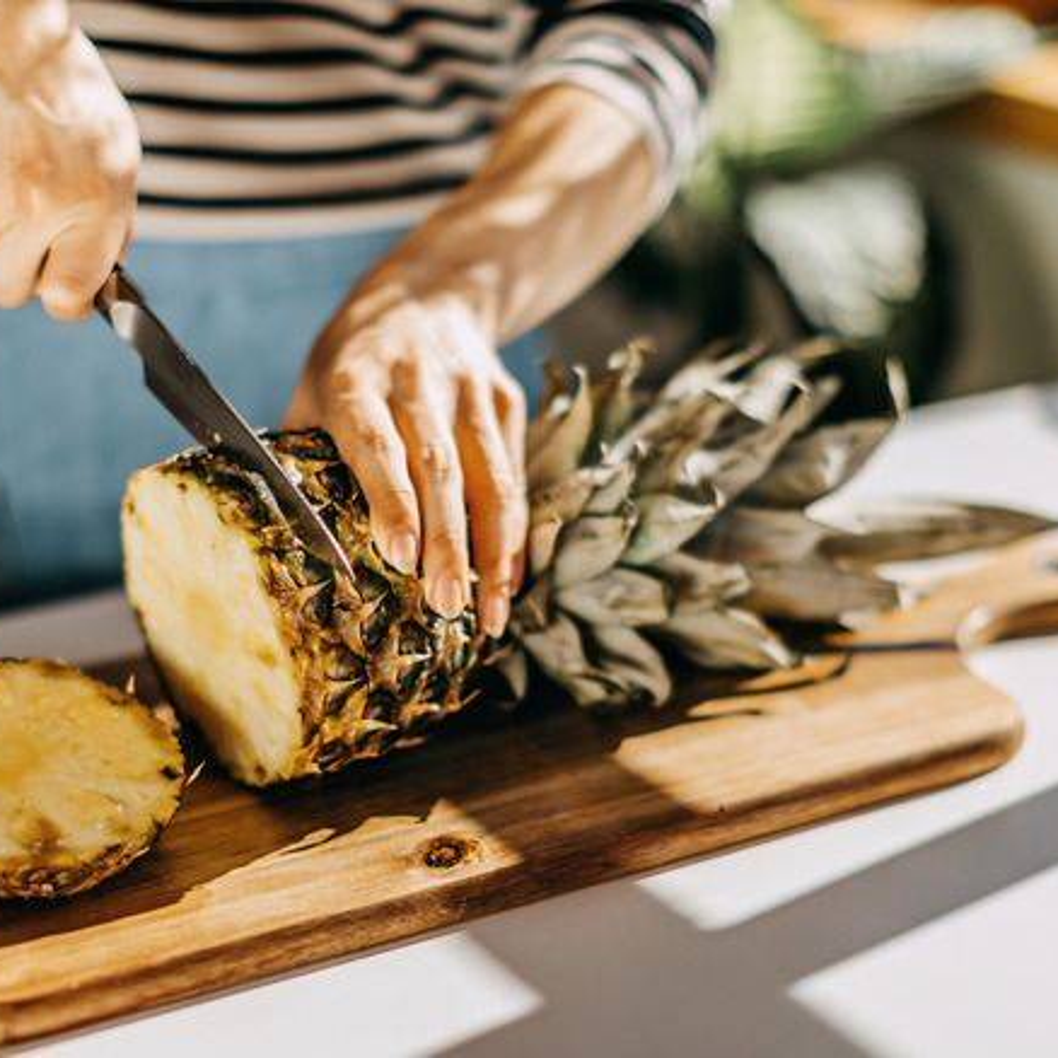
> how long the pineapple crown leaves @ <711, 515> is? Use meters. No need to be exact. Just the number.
0.18
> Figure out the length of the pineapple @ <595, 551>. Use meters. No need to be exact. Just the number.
0.30
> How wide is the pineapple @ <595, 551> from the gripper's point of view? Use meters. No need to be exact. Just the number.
0.11
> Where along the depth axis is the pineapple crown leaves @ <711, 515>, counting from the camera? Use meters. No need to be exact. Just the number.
0.86
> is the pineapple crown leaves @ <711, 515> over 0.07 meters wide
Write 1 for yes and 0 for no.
1
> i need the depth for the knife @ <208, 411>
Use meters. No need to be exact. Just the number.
0.84
